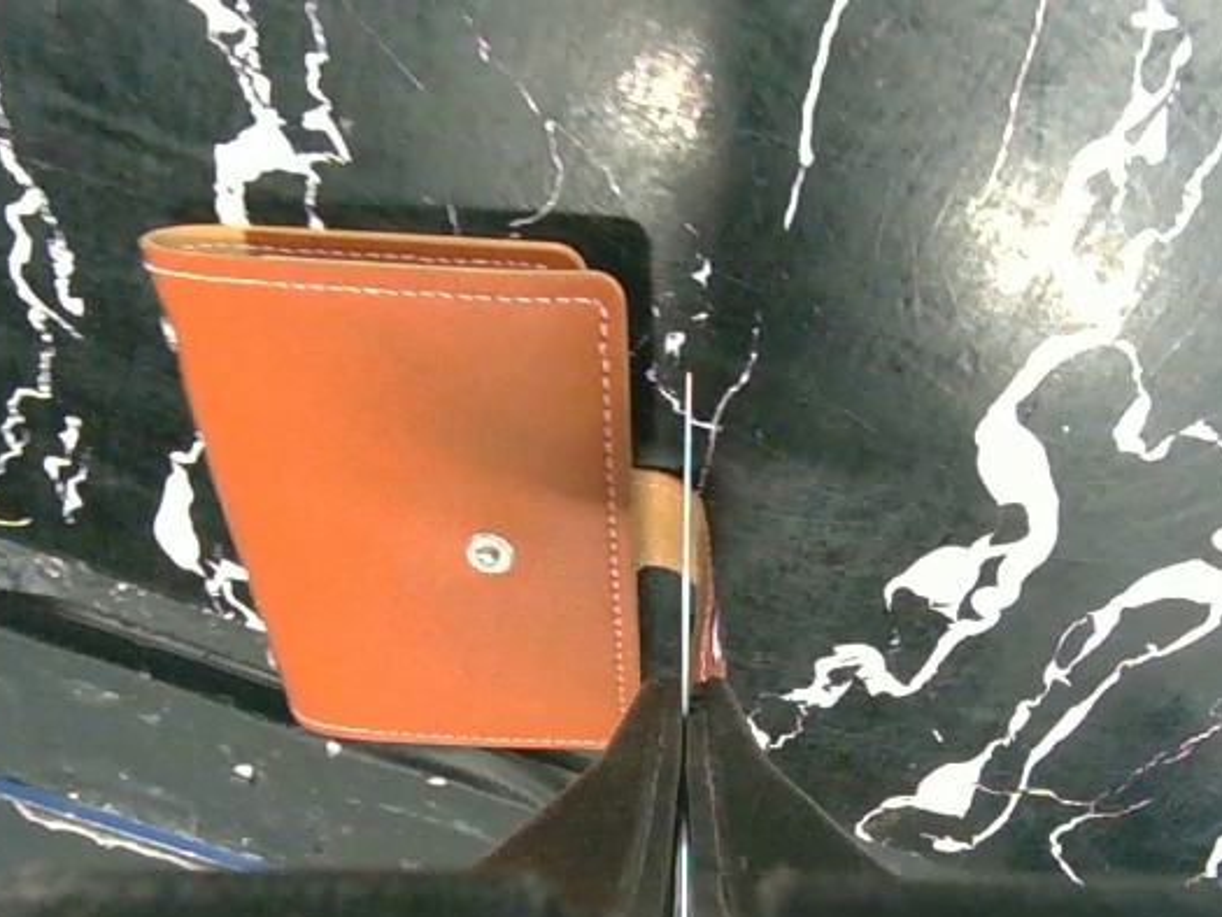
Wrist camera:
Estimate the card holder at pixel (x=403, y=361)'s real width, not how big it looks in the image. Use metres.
0.077 metres
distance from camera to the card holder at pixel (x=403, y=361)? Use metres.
0.160 metres
